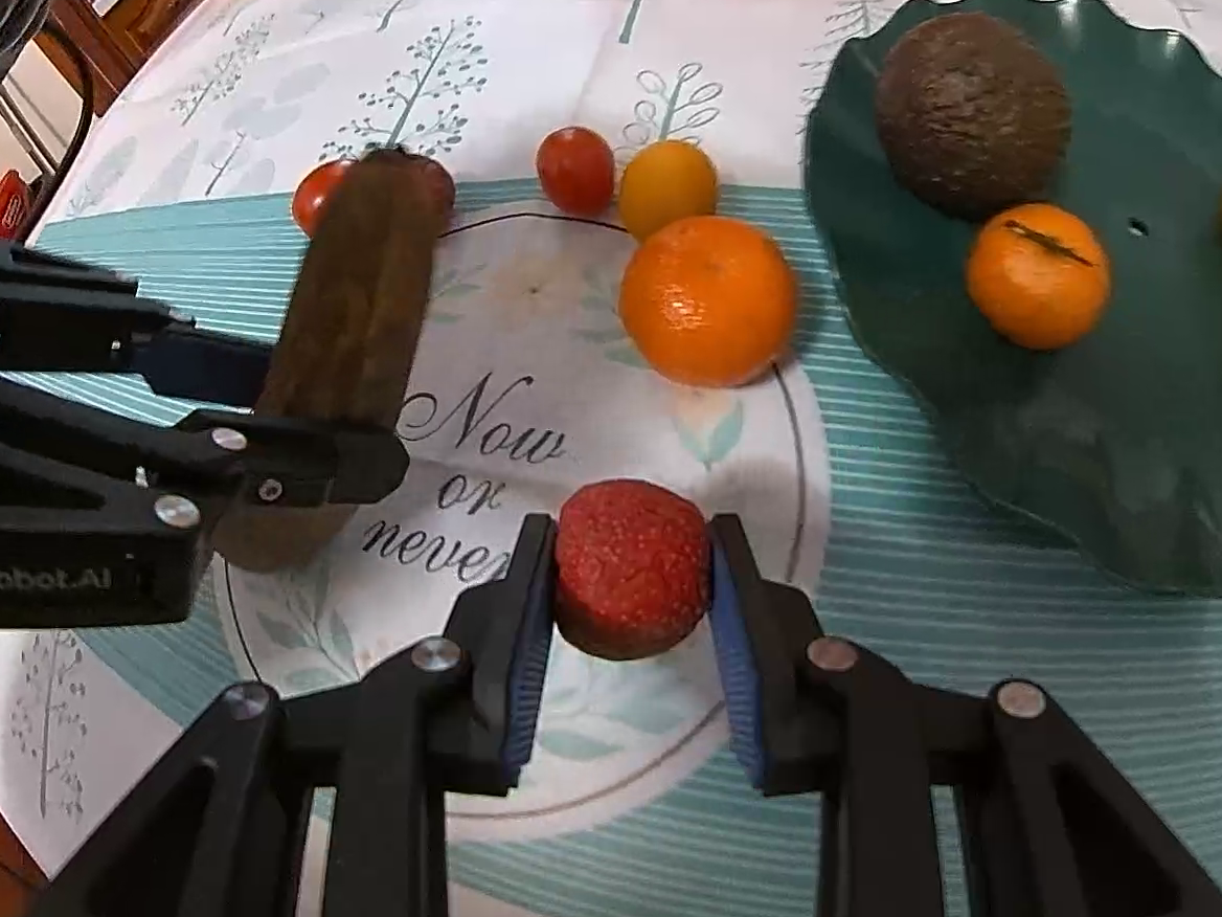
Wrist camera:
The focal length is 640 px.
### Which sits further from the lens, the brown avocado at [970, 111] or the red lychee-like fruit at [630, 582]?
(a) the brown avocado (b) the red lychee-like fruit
a

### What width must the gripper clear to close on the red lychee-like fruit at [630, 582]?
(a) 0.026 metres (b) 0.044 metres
a

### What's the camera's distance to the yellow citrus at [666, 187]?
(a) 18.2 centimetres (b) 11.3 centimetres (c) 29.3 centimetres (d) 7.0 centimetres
a

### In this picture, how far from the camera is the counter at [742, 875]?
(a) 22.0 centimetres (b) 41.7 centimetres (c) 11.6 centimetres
c

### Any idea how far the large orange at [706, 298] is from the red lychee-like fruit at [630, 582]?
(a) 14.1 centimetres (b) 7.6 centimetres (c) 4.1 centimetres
b

